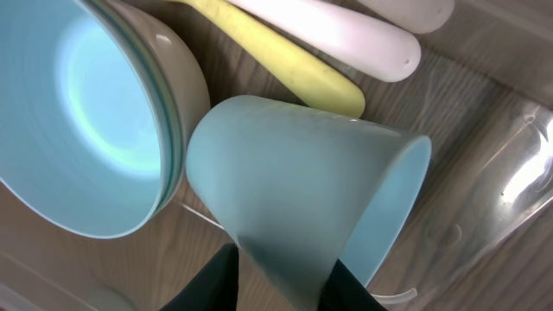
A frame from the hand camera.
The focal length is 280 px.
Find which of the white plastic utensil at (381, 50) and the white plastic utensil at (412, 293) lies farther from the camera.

the white plastic utensil at (412, 293)

